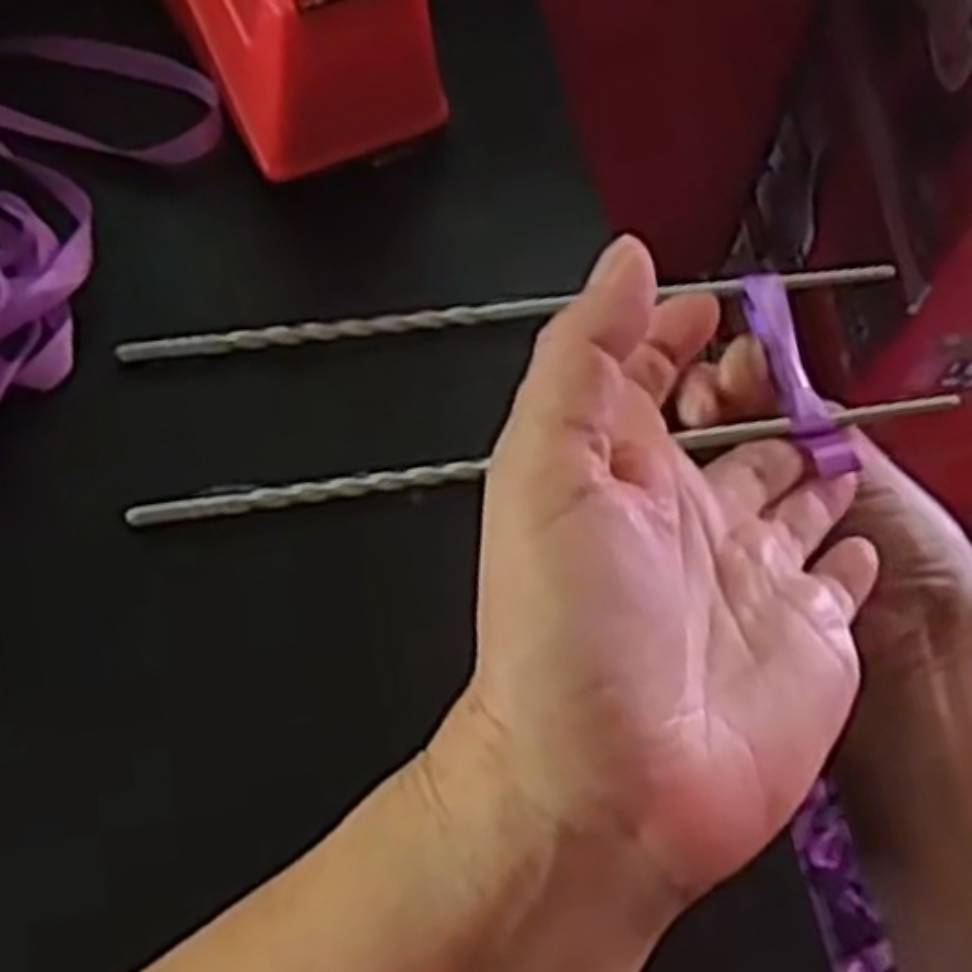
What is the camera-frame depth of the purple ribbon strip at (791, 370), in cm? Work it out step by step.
Edge pixels: (751, 275), (837, 476)
True size across the line of sight ≈ 6.0 cm
Size in pixels = sqrt((837 - 751)^2 + (476 - 275)^2) = 219 px
Focal length ≈ 1300 px
Depth = focal length * true size / size in pixels = 1300 * 6.0 / 219 = 35.6 cm
